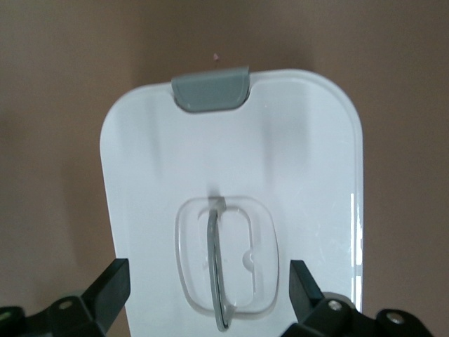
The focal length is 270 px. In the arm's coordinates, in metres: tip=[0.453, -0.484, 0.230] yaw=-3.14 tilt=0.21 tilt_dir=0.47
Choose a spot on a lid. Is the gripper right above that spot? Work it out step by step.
Lid: at (223, 196)
Spot straight below the gripper: (232, 222)
Error right in the picture ≈ -0.008 m
Error up in the picture ≈ 0.026 m
Picture right, in the arm's axes = (cos(yaw), sin(yaw)) = (cos(-3.14), sin(-3.14)) = (-1.000, -0.002)
Picture up, in the arm's axes = (-sin(yaw), cos(yaw)) = (0.002, -1.000)
Move = error right * picture right + error up * picture up = -0.008 * (-1.000, -0.002) + 0.026 * (0.002, -1.000) = (0.008, -0.026) m
Target = tip + move = (0.453, -0.484) + (0.008, -0.026) = (0.461, -0.510) m
Length of the move = sqrt(0.008^2 + (-0.026)^2) = 0.027 m
Lined up (within 0.02 m)? 0.027 >= 0.02, so no
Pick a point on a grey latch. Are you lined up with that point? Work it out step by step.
Grey latch: at (215, 90)
Spot straight below the gripper: (232, 222)
Error right in the picture ≈ -0.011 m
Error up in the picture ≈ 0.115 m
Picture right, in the arm's axes = (cos(yaw), sin(yaw)) = (cos(-3.14), sin(-3.14)) = (-1.000, -0.002)
Picture up, in the arm's axes = (-sin(yaw), cos(yaw)) = (0.002, -1.000)
Move = error right * picture right + error up * picture up = -0.011 * (-1.000, -0.002) + 0.115 * (0.002, -1.000) = (0.011, -0.115) m
Target = tip + move = (0.453, -0.484) + (0.011, -0.115) = (0.464, -0.599) m
Length of the move = sqrt(0.011^2 + (-0.115)^2) = 0.116 m
Lined up (within 0.02 m)? 0.116 >= 0.02, so no
